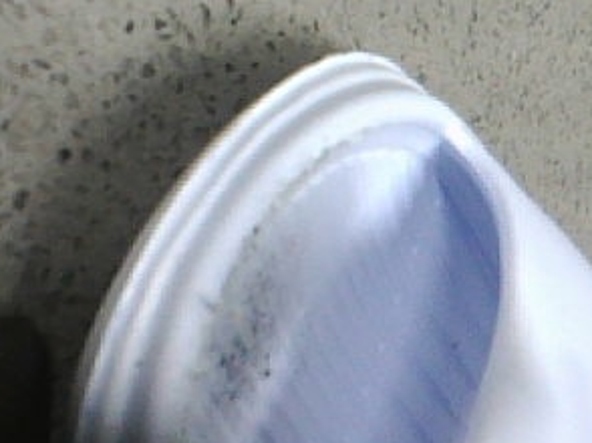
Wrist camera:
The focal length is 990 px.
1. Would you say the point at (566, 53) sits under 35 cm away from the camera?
Yes
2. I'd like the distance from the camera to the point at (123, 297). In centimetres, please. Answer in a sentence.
I'd say 11.1 cm.
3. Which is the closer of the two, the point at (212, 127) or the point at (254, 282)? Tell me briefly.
The point at (254, 282).
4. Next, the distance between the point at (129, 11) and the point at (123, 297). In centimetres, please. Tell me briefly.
Looks like 4.6 cm.
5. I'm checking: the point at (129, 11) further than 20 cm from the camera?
No
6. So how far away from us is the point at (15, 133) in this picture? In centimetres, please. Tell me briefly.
Somewhere near 12.6 cm.
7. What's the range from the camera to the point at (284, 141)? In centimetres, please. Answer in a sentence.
The camera is 12.5 cm from the point at (284, 141).
